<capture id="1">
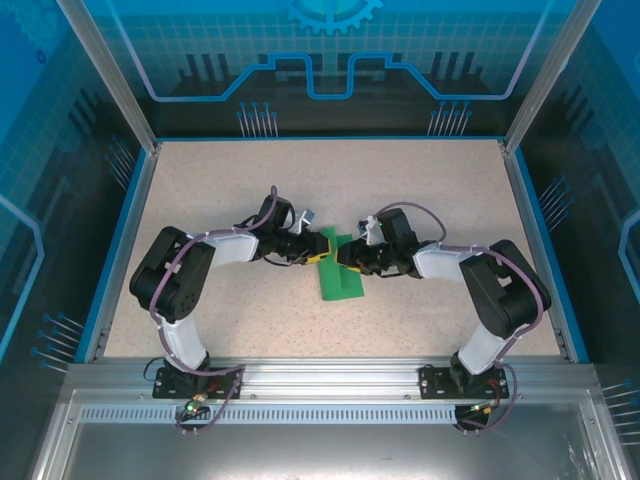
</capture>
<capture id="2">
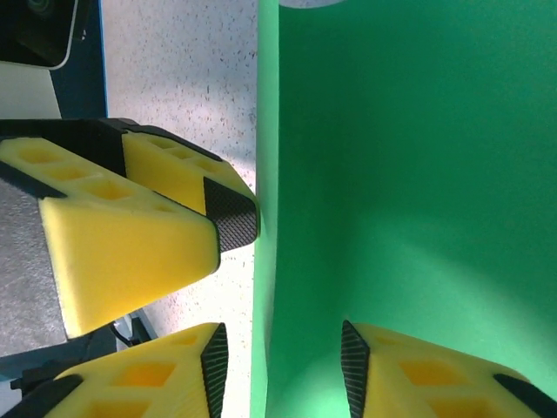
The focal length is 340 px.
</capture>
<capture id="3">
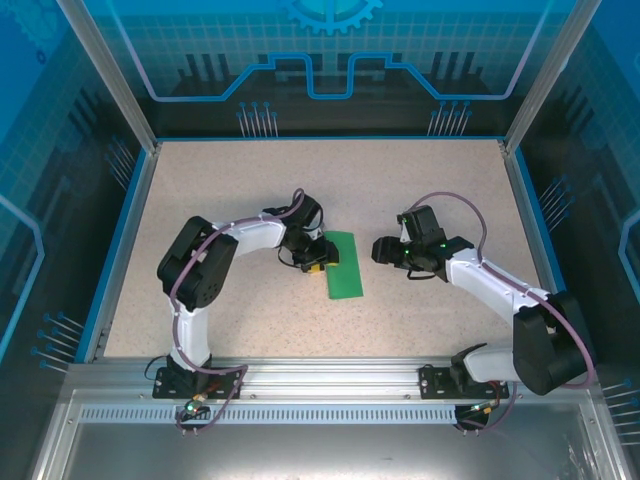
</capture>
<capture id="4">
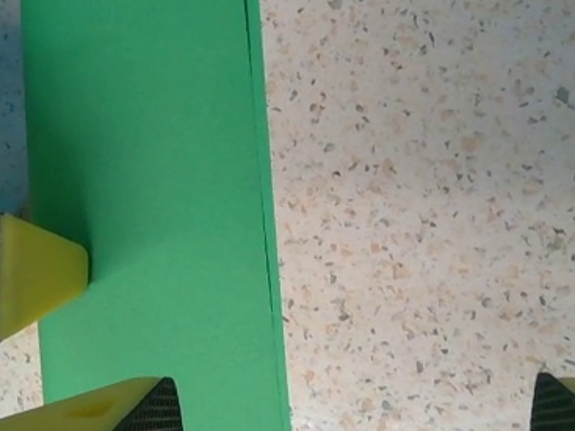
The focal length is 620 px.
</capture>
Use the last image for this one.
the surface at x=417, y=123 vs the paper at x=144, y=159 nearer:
the surface at x=417, y=123
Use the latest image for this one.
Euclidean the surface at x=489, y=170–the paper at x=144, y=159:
113mm
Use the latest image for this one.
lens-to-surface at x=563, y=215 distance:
151mm
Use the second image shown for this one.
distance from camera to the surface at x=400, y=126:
119mm
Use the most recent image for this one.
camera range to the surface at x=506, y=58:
156mm
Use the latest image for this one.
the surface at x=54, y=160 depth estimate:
222mm
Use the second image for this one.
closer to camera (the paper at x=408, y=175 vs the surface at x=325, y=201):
the paper at x=408, y=175
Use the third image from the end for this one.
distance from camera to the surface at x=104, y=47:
542mm
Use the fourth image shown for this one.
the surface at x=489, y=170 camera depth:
160mm
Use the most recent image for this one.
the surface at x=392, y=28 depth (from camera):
172mm
